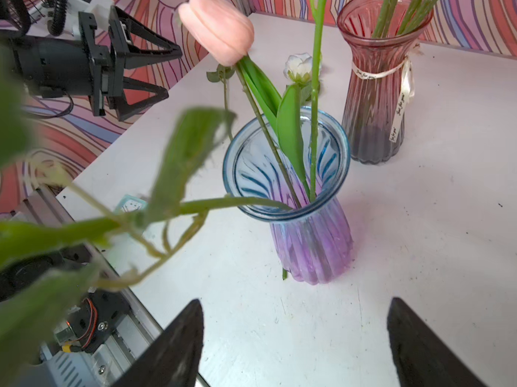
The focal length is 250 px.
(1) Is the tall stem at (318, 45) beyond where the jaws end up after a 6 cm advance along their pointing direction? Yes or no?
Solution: Yes
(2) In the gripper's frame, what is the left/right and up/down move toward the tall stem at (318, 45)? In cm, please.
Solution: Right: 2 cm and up: 8 cm
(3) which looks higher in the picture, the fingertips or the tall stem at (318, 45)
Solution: The tall stem at (318, 45)
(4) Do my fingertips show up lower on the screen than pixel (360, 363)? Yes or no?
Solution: No
